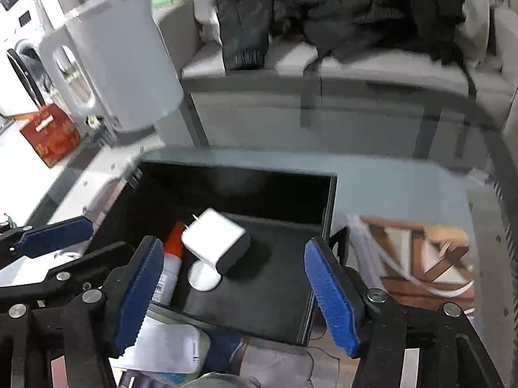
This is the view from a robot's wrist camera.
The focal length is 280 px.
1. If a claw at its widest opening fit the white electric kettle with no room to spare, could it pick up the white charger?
yes
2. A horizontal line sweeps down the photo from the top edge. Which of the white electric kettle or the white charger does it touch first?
the white electric kettle
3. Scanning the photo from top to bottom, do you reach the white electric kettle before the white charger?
yes
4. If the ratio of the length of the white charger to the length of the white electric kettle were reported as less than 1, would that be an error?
no
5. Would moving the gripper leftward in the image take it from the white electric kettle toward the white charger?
no
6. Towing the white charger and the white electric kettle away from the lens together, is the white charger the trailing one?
yes
